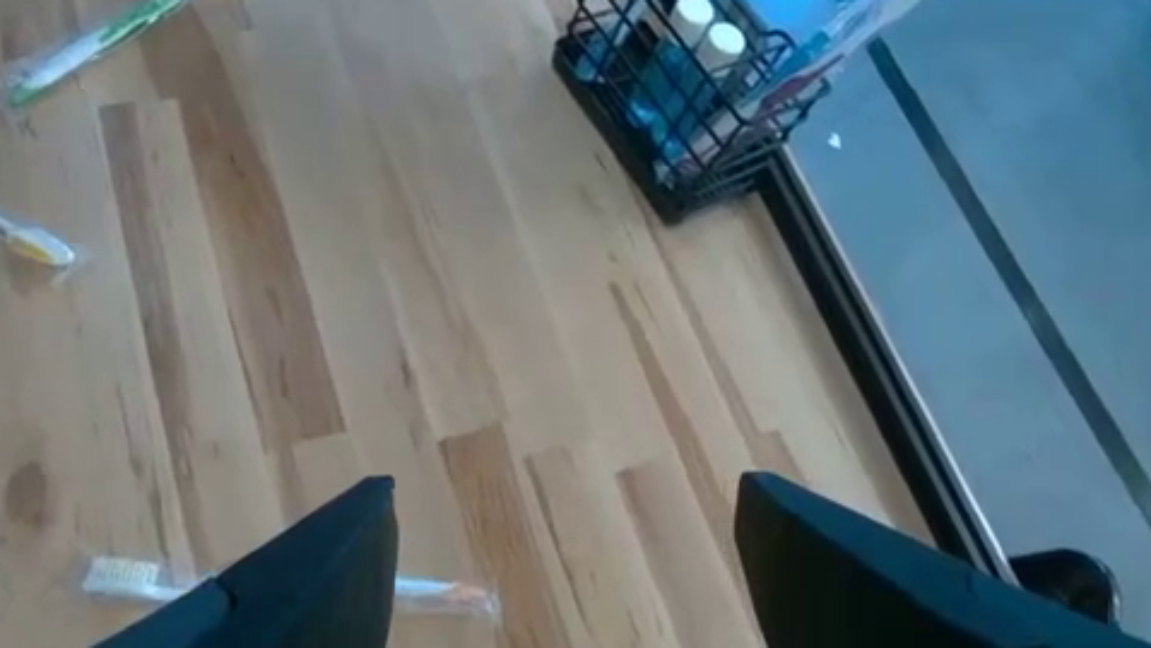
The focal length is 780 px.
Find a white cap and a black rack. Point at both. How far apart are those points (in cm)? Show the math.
White cap: at (692, 18), depth ≈ 45.7 cm
Black rack: at (697, 155), depth ≈ 48.5 cm
Difference across the image ≈ 7.4 cm
Depth difference = 48.5 - 45.7 = 2.8 cm
Straight-line distance = sqrt(difference across the image^2 + depth difference^2) = sqrt(7.4^2 + 2.8^2) = 7.9 cm
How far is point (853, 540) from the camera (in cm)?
8.2
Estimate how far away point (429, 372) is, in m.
0.441
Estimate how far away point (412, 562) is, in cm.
39.9
